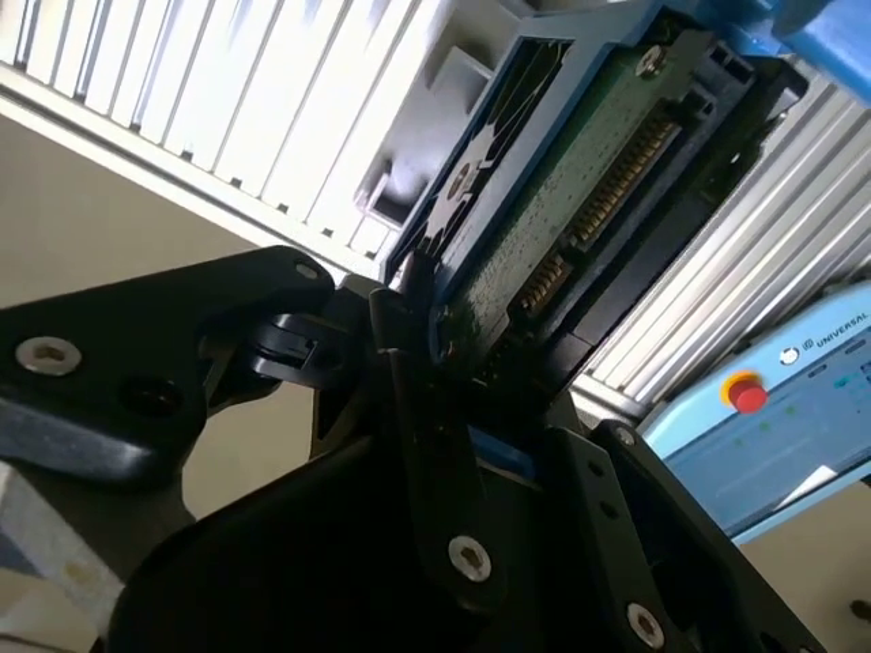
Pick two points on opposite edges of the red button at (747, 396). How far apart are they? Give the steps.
Actual span ≈ 3.0 cm
Endpoints: (734, 383), (759, 408)
Span in pixels = √((759 − 734)² + (408 − 383)²) = 35 px
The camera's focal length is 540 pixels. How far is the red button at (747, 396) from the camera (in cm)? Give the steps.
Depth = focal length × actual span / span in pixels = 540 × 3.0 / 35 = 46.3 cm
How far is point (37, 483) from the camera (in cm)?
6.1
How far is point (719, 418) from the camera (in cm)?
49.1
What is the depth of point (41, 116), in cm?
39.8
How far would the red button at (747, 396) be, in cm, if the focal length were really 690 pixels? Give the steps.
Depth = focal length × actual span / span in pixels = 690 × 3.0 / 35 = 59.1 cm
